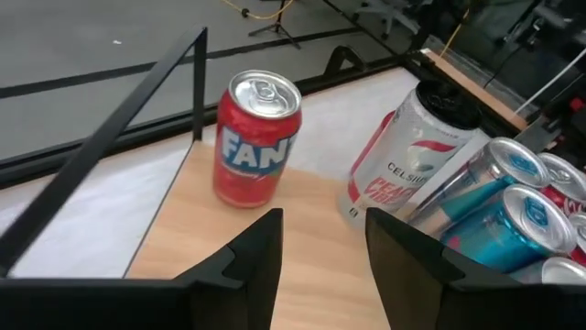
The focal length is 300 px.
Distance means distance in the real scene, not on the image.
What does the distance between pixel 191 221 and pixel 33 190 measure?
0.172 meters

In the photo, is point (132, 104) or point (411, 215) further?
point (411, 215)

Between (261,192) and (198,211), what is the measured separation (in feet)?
0.205

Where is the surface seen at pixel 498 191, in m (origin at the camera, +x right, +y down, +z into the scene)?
(0.156, 0.017, 0.226)

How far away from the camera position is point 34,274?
24.9cm

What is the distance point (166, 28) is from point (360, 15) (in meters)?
1.897

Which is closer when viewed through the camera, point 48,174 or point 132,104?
point 132,104

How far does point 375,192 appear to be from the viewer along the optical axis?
0.269m

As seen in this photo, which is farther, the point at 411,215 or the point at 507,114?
the point at 507,114

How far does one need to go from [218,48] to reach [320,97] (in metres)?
1.715

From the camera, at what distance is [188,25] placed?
2.060 meters

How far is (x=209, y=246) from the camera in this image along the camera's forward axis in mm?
256

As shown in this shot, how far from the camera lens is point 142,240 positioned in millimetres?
246

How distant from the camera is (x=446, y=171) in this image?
1.599ft

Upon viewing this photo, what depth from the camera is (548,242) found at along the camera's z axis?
18.7cm

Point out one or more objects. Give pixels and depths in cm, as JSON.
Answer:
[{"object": "red Fanta can", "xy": [258, 138], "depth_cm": 21.3}]

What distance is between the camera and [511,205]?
0.200 metres

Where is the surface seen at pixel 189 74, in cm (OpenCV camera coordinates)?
(-62.3, -55.1, 174.2)
